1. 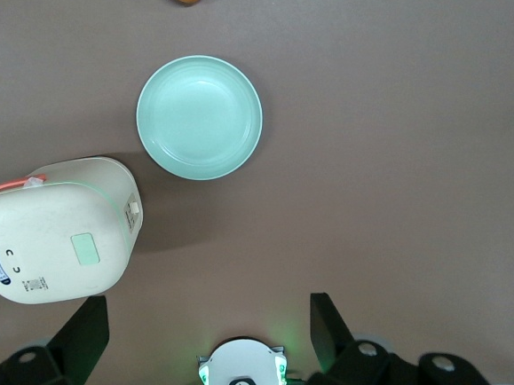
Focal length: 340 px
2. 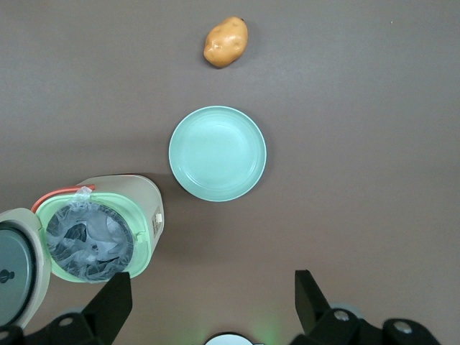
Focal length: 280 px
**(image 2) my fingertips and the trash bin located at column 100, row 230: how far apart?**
About 34.6 cm.

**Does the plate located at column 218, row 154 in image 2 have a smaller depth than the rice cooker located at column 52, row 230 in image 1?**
No.

